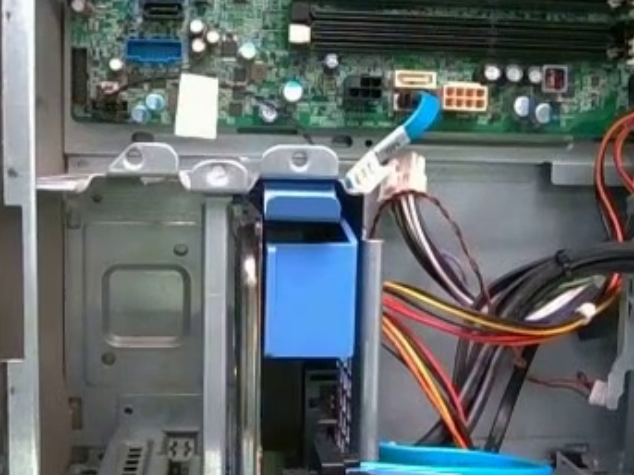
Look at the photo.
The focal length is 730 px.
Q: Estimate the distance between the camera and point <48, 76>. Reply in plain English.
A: From the lens, point <48, 76> is about 11 inches away.
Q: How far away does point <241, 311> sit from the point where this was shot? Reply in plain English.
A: The distance between the camera and point <241, 311> comes out to 7 inches.
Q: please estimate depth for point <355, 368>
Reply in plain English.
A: From the lens, point <355, 368> is about 7 inches away.
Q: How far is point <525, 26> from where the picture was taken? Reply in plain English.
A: The picture puts point <525, 26> at a depth of 12 inches.
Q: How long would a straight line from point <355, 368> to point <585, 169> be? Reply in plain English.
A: The direct distance between point <355, 368> and point <585, 169> works out to 8 inches.
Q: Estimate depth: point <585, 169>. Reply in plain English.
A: Point <585, 169> sits 13 inches from the camera.
